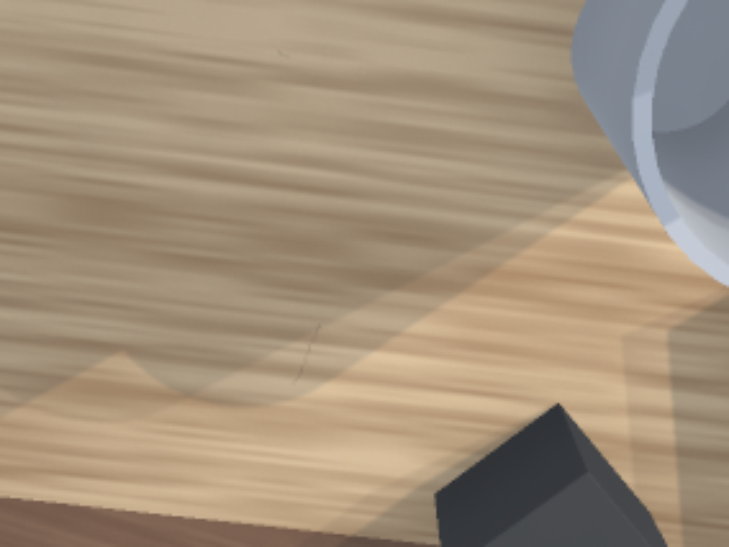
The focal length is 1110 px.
pixel [147, 442] z-depth: 0.310 meters
depth at pixel [453, 183]: 0.290 meters
which nearer pixel [509, 543] or pixel [206, 437]: Pixel [509, 543]
pixel [509, 543] to pixel [601, 368] straight line: 0.060 meters
pixel [601, 368] depth: 0.303 meters
dist pixel [147, 442] to pixel [373, 234]: 0.087 meters
lens-to-pixel [373, 234] distance: 0.294 meters
